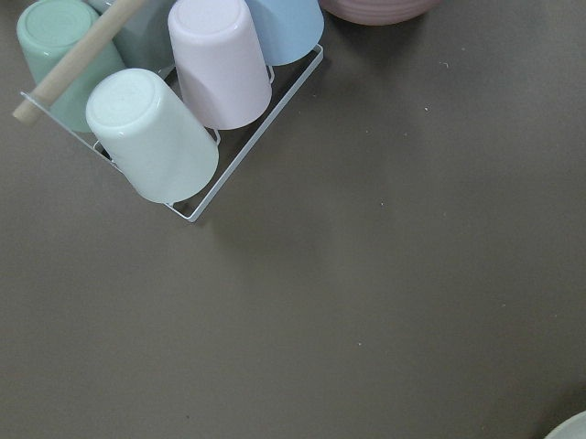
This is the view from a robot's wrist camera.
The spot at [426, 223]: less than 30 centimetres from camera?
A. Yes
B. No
B.
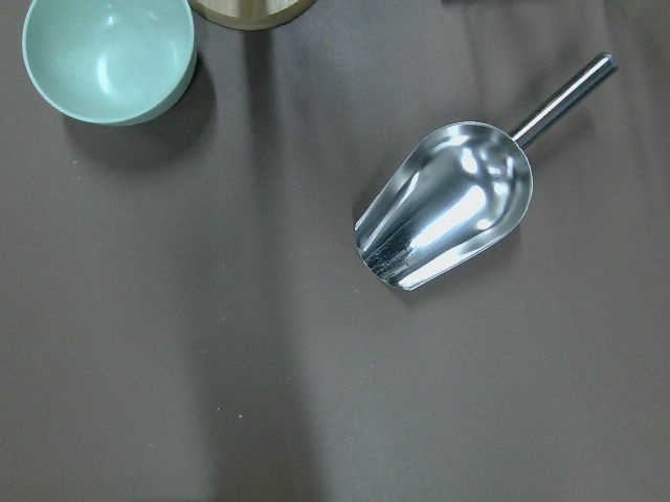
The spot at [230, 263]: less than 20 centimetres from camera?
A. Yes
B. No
B.
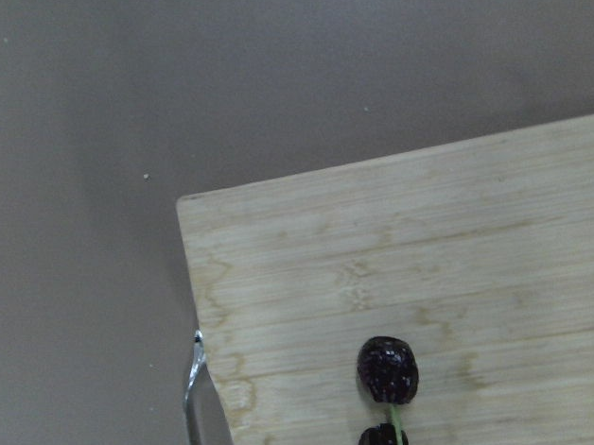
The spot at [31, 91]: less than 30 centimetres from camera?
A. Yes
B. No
A.
